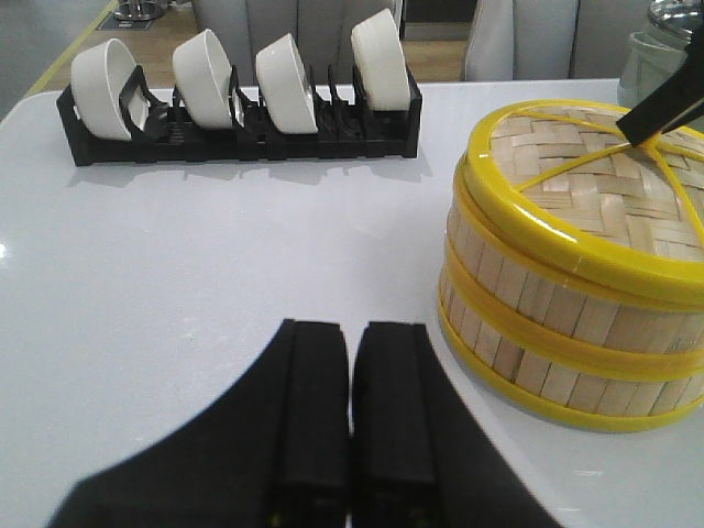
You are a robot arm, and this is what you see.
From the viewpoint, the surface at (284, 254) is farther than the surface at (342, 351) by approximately 41.4 centimeters.
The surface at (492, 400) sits 39.2 centimeters from the camera.
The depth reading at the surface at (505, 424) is 37.7 centimeters.
